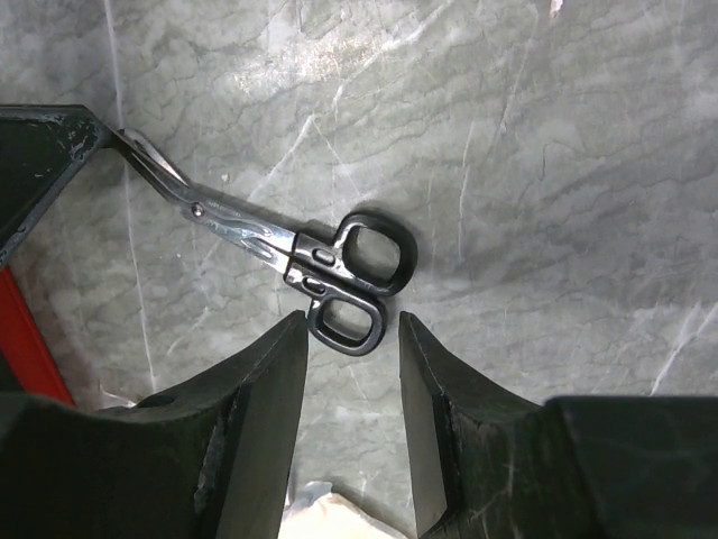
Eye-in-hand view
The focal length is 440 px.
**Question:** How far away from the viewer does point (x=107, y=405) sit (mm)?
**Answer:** 266 mm.

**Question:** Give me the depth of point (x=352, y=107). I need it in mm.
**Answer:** 153 mm.

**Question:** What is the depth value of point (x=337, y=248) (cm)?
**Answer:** 17.0 cm.

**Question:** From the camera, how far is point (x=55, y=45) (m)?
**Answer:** 0.175 m.

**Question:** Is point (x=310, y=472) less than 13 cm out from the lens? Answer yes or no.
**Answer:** No.

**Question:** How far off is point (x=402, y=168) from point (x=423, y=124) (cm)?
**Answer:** 1.7 cm.

